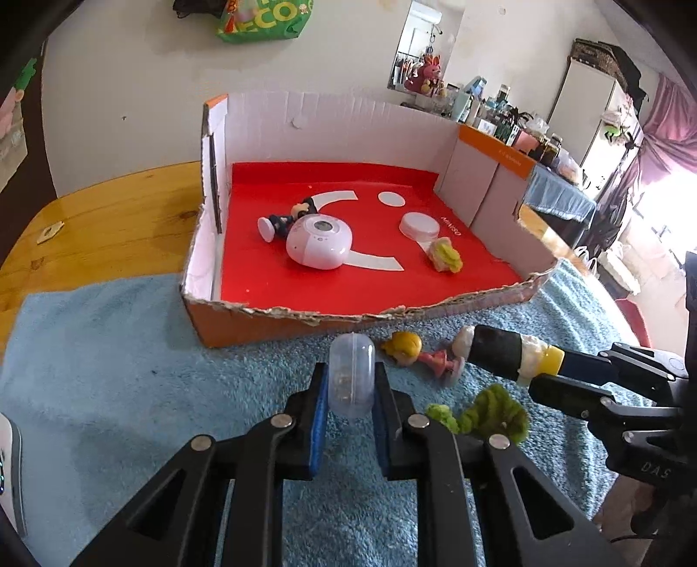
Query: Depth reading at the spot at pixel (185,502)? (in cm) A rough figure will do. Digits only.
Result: 4
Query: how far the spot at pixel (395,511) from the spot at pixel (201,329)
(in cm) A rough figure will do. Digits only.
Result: 13
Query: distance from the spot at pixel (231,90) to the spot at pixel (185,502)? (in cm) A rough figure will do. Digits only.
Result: 127
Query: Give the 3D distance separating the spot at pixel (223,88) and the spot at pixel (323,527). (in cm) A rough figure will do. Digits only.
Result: 130
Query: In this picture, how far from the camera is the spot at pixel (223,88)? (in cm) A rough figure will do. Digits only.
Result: 75
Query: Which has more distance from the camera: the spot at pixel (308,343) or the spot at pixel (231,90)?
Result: spot at pixel (231,90)
